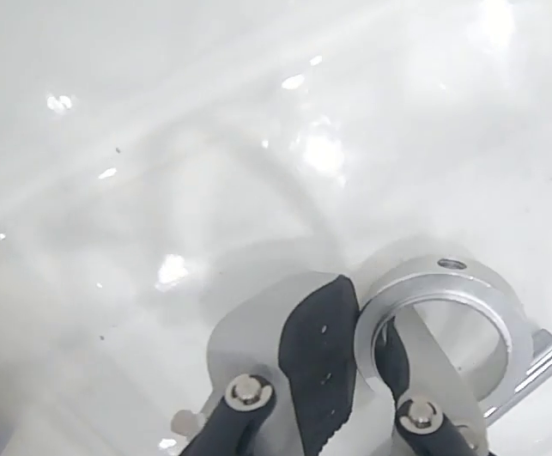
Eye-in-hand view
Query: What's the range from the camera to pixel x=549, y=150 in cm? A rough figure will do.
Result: 11 cm
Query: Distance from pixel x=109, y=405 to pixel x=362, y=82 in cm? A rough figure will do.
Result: 12 cm
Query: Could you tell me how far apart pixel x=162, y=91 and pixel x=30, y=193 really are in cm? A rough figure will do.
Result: 5 cm
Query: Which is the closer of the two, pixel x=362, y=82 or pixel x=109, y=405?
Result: pixel x=362, y=82
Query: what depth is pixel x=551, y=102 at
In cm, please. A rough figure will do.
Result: 11 cm
